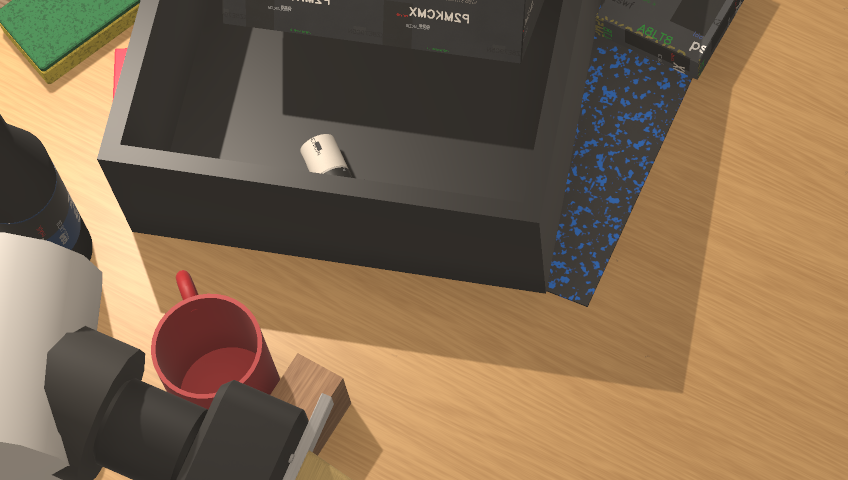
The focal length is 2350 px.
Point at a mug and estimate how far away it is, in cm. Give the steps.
Pixel: (210, 346)
Opposite edges: (159, 321), (274, 387)
Span in pixels = √((274 - 159)² + (387 - 321)²) = 133 px
True span ≈ 9.2 cm
Depth = focal length · true span / span in pixels = 2350 · 9.2 / 133 = 162.6 cm
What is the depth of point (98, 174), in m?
1.697
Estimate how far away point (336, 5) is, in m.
1.605
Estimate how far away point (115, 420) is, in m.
1.224
